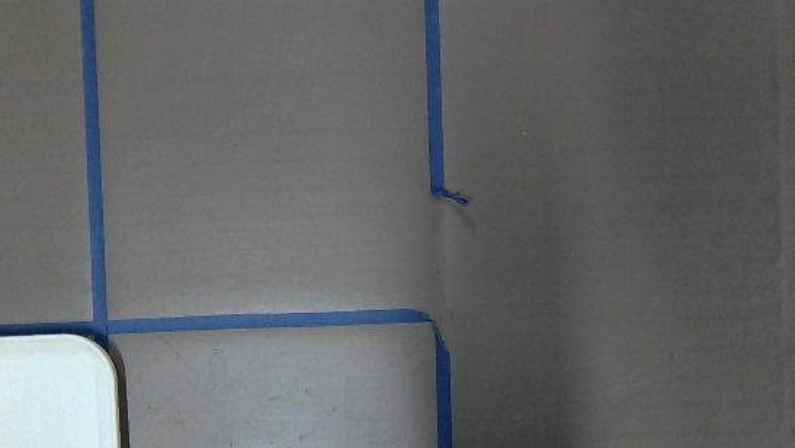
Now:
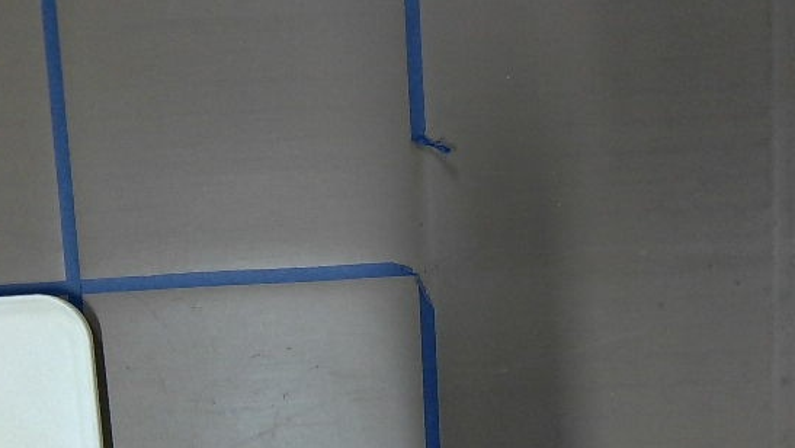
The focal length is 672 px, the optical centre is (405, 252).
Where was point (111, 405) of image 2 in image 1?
[131, 443]
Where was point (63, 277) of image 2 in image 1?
[90, 317]
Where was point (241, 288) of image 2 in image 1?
[263, 331]
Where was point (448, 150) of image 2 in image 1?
[465, 202]
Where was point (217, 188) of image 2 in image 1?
[242, 234]
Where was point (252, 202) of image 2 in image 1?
[275, 248]
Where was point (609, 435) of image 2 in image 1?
out of view
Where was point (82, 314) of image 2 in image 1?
[107, 354]
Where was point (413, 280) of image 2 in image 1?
[430, 326]
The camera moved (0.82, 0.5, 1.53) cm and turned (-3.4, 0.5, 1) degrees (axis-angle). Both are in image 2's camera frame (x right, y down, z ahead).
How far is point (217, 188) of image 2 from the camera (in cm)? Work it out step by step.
Match in image 1: (242, 234)
Lens distortion: small
With the camera's turn undone = (242, 234) rotated by (3.4, -0.5, -1) degrees = (235, 197)
Shift in x = 235 - 217 = 18 px
Pixels from centre = 235 - 405 = -170 px
Depth = (focal length * move right - pixels from centre * move ahead) / shift = (672 * 0.82 - (-170) * 1.53) / 18 = (551.04 - (-260.1)) / 18 = 811.14 / 18 = 45.1 cm
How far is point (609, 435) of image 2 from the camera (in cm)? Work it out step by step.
Match in image 1: out of view, so can't triangulate
Estimated depth: about 46.8 cm
